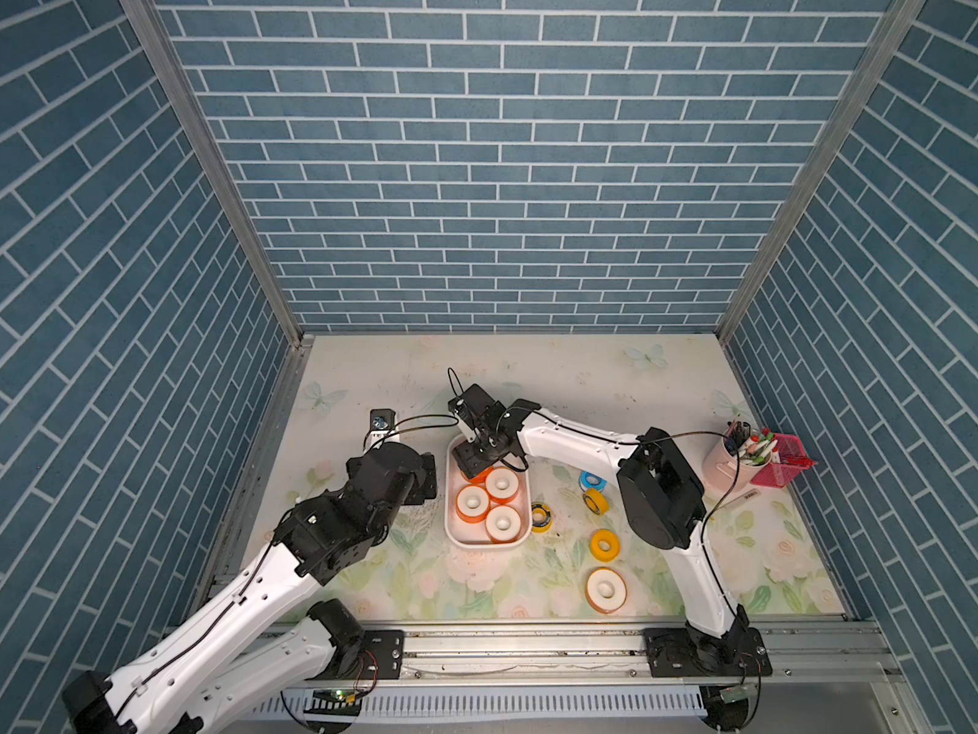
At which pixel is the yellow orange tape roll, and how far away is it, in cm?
(604, 545), 87.4 cm
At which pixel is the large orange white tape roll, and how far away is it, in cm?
(472, 502), 91.9 cm
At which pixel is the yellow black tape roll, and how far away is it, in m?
(541, 514), 0.908 m
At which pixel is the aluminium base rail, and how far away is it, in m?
(494, 654), 0.768 m
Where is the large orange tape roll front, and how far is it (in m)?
(606, 592), 0.820 m
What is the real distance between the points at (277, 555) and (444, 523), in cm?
39.5
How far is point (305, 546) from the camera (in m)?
0.481
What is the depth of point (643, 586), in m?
0.831
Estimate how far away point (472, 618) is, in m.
0.797
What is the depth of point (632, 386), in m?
1.141
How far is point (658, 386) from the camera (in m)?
1.138
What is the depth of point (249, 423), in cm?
104.9
